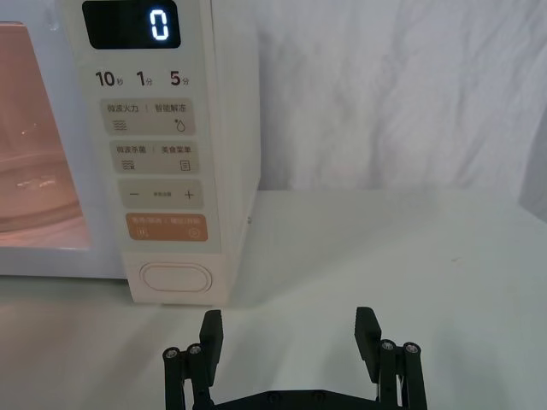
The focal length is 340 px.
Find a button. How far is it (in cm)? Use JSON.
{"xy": [177, 279], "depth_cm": 26.6}
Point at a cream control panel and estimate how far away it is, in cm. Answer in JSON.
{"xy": [154, 161], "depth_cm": 22.1}
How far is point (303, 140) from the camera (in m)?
0.56
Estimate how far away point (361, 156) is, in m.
0.57
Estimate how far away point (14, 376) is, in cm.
23.4
